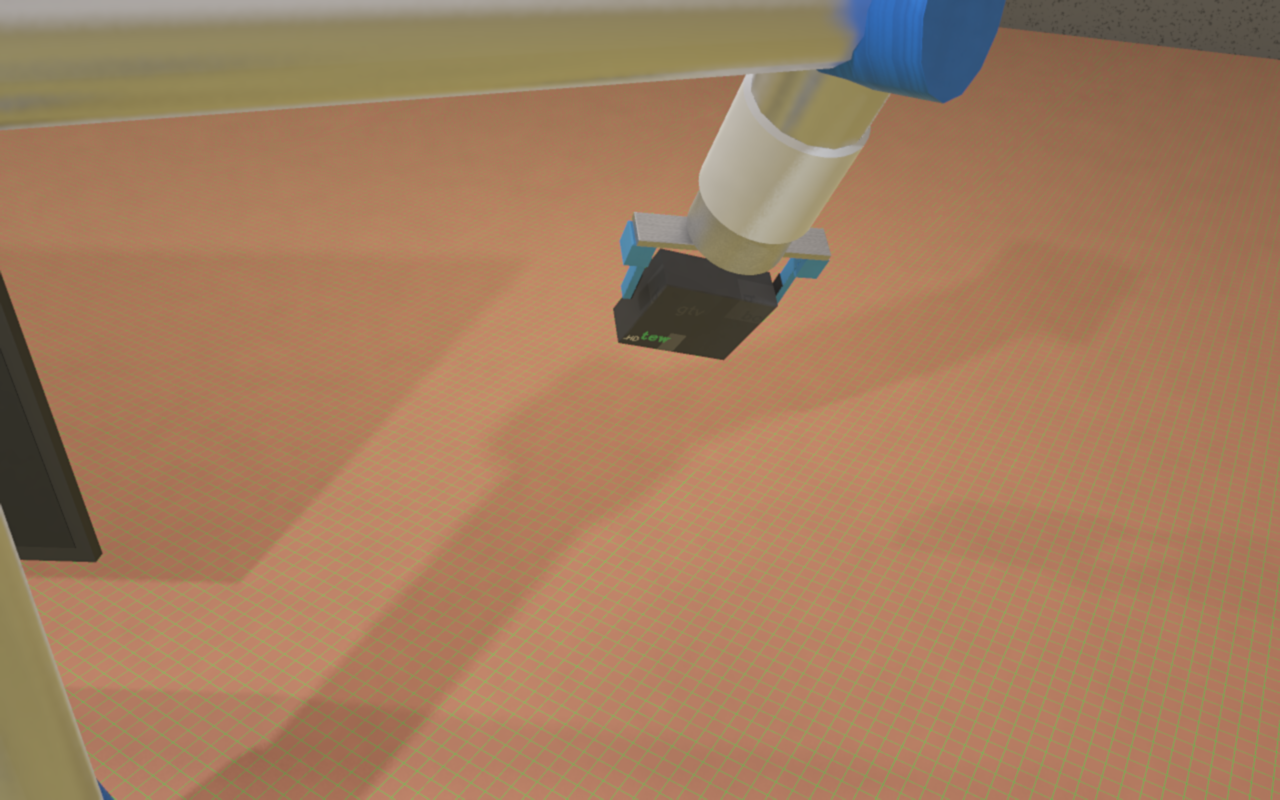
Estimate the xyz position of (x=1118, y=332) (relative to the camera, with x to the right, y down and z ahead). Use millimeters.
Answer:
(517, -73, 1081)

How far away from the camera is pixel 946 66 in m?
0.45

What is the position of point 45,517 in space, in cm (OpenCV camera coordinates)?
(-34.3, 6.8, 57.7)

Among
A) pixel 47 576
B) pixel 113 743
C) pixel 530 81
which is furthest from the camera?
pixel 47 576

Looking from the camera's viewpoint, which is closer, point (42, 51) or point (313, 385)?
point (42, 51)

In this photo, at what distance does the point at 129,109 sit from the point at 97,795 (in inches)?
11.18

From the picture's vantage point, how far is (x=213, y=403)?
3.118ft

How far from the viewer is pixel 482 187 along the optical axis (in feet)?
4.77

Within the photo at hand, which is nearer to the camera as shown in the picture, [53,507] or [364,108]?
[53,507]

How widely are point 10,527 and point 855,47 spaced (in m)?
0.53

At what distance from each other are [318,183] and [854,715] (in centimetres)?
115.0

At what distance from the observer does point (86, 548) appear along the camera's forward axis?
58.9 cm

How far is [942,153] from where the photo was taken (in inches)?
62.85

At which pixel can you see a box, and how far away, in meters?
(693, 307), 0.648 meters

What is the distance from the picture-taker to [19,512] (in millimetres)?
576

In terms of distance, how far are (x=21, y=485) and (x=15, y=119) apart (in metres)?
0.35

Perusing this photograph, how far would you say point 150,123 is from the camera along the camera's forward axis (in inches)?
67.50

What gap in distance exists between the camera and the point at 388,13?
0.32 m
